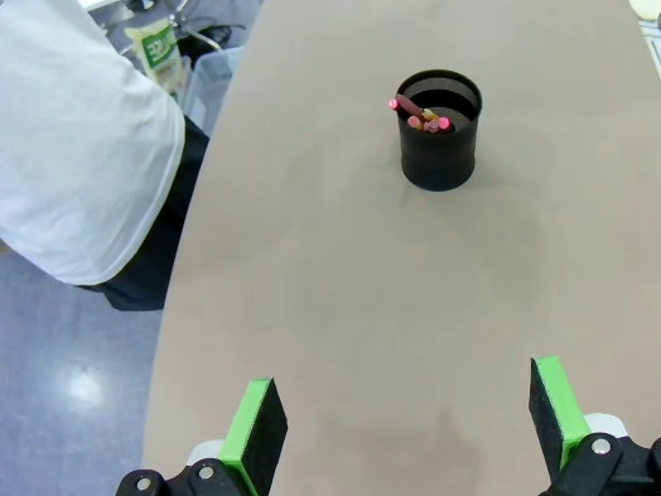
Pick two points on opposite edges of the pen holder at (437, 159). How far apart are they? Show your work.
Actual span ≈ 12.5 cm
Edges: (438, 70), (438, 189)
Span in the image = 189 - 70 = 119 px
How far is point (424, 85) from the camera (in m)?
0.434
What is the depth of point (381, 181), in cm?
49.6
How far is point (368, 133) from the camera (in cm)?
52.4
